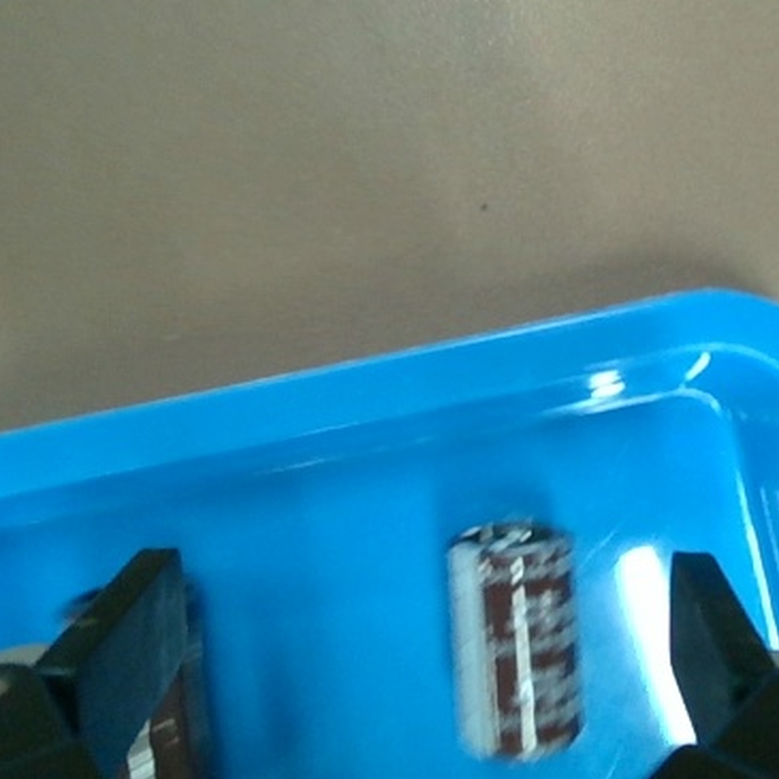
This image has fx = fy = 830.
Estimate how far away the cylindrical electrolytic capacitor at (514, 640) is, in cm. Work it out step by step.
True size ≈ 2.8 cm
Endpoints: (454, 644), (578, 637)
Apparent size = √((578 - 454)² + (644 - 637)²) = 124 px
Depth = focal length × true size / apparent size = 830 × 2.8 / 124 = 18.7 cm
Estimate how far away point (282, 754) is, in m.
0.211
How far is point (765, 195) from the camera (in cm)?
21.9
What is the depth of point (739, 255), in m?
0.218
